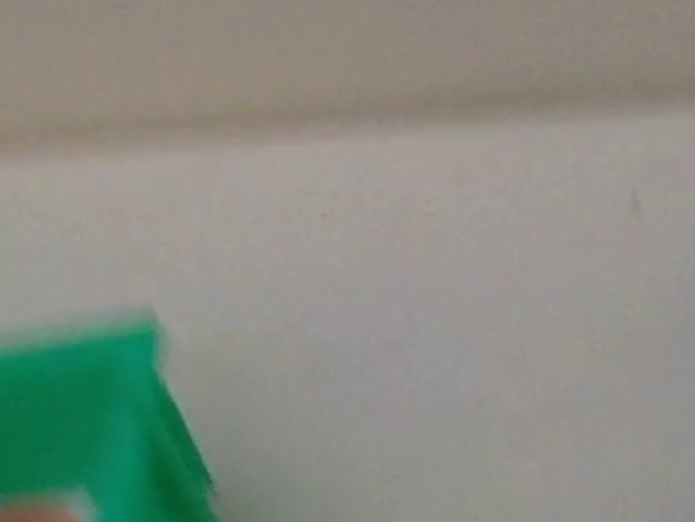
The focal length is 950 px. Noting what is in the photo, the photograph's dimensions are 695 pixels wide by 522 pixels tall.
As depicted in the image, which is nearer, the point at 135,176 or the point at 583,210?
the point at 583,210

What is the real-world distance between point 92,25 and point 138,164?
0.07 meters

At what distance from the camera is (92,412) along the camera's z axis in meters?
0.30

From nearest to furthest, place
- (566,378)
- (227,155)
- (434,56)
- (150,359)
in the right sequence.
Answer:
(150,359)
(566,378)
(434,56)
(227,155)

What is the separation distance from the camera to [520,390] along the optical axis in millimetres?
343

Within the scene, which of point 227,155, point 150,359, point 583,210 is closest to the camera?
point 150,359

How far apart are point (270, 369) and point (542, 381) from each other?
0.11m

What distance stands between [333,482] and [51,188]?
0.28m

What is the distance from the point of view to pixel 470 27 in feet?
1.54

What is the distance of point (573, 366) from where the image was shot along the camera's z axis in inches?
13.63

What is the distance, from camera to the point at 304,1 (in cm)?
47.9

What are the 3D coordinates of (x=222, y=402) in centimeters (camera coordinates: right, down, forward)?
(-4.8, 5.6, 37.0)

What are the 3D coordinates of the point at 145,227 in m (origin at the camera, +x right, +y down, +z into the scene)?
(-0.099, -0.016, 0.477)

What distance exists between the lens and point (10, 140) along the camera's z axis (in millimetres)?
569

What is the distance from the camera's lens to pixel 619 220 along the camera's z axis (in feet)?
1.34

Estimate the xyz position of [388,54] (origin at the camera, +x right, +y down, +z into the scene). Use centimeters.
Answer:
(2.2, -10.3, 48.7)

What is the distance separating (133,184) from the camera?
51.3cm

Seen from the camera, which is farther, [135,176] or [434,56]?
[135,176]

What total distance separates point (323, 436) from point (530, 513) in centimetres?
8.4

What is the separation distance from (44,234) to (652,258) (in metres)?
0.30

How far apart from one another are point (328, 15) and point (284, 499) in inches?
10.09

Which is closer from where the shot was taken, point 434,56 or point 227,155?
point 434,56

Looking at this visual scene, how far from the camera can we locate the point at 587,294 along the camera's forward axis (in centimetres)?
37.5
